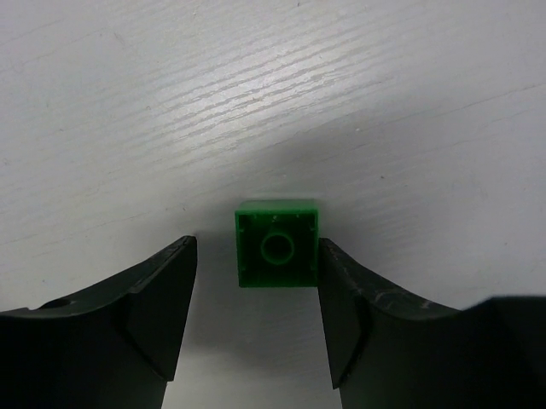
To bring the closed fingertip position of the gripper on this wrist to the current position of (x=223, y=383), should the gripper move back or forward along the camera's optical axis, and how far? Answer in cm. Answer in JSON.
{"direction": "forward", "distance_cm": 2.1}

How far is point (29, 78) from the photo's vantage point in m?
0.14

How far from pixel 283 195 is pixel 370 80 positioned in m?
0.06

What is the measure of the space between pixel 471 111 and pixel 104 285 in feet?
0.49

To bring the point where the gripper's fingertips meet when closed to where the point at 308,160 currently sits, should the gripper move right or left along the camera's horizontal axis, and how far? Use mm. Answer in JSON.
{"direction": "right", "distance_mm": 23}

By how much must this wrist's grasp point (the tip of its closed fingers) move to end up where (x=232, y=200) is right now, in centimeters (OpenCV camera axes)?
(-1.0, -2.0, 0.0)

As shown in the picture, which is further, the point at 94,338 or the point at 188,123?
the point at 188,123

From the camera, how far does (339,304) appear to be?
9.8cm

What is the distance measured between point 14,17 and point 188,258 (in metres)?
0.12

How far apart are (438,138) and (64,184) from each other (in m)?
0.17

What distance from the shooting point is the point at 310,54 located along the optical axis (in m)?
0.14

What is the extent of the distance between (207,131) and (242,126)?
0.050ft

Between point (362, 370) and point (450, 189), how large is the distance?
0.325 ft

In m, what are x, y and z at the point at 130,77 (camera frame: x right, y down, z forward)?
(-0.057, -0.055, 0.141)

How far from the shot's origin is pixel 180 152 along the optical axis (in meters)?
0.15

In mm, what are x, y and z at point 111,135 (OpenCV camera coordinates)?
(-68, -32, 147)

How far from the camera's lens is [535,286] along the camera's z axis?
150 millimetres

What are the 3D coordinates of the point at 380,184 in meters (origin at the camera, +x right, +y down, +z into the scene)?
(0.049, -0.010, 0.144)

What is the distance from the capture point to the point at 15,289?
0.546ft

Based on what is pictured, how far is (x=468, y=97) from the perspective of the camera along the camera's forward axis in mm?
135

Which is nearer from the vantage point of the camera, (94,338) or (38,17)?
(94,338)

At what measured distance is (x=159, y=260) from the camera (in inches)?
4.37

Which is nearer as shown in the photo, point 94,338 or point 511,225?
point 94,338

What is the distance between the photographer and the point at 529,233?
0.476 feet

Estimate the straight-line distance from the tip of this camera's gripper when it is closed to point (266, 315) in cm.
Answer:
3.8
